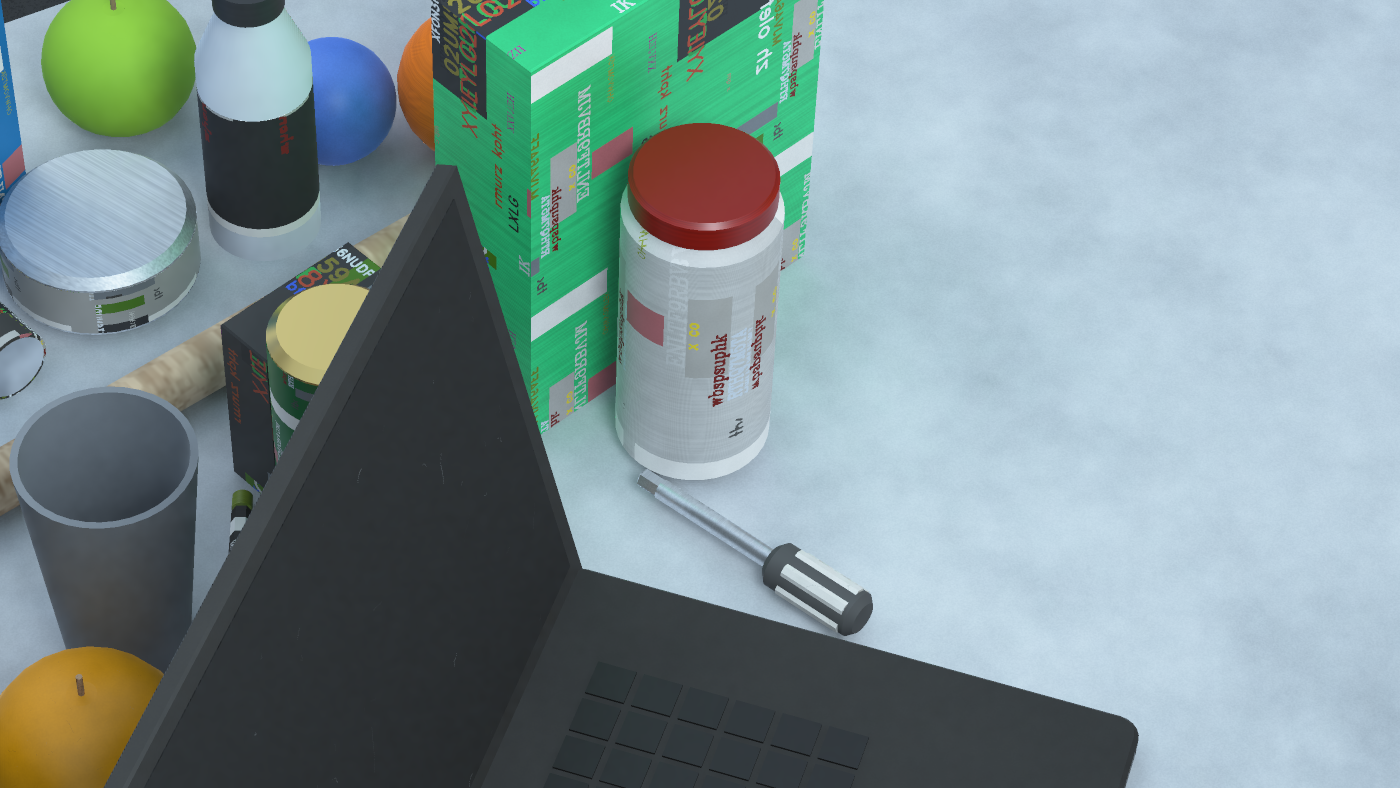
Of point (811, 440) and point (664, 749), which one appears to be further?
point (811, 440)

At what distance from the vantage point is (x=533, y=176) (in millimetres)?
1421

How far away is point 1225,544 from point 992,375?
0.423ft

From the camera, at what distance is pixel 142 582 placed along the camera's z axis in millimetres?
1390

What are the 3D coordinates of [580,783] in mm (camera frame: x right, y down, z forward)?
(-46, 149, 1405)

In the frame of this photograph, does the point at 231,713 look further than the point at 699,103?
No

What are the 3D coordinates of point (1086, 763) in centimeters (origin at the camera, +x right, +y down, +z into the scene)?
(14.9, 14.3, 142.1)

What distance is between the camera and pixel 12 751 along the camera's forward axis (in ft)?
4.418

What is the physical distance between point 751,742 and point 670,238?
0.197 m

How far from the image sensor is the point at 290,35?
60.18 inches

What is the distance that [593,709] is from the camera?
4.689 ft

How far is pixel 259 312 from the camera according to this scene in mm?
1458

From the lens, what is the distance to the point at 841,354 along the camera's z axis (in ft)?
5.170

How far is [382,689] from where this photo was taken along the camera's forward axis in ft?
4.304

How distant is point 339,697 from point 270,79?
34.6 centimetres

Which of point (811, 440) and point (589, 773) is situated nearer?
point (589, 773)

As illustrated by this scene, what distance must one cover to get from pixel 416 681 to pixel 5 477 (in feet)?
0.787

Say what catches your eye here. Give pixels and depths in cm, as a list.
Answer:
- jar [698, 300]: 143.7 cm
- cup [108, 480]: 143.0 cm
